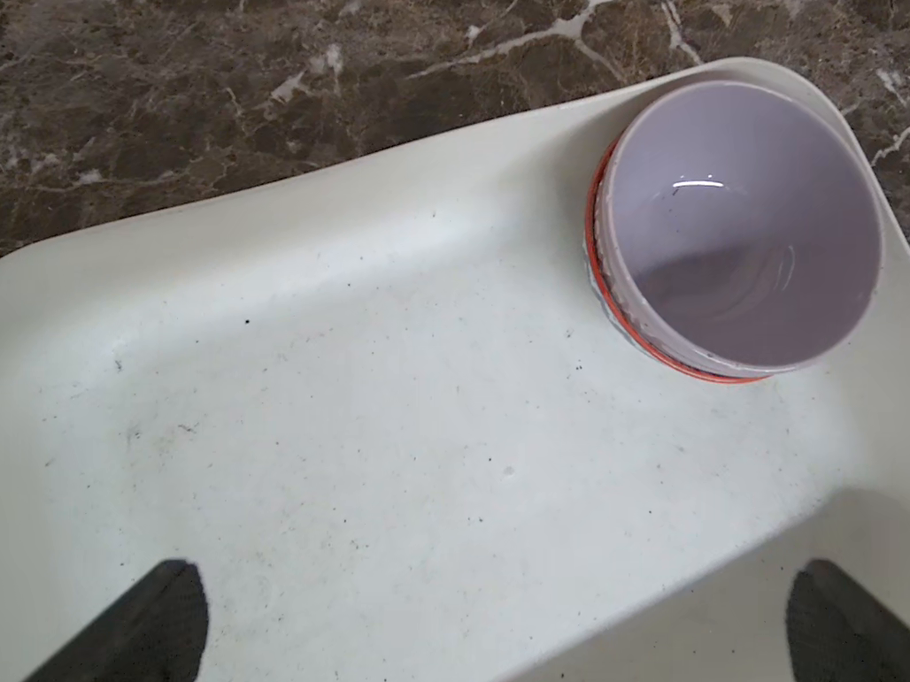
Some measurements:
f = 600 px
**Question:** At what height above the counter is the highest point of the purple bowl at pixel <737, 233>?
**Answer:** About 0.086 m

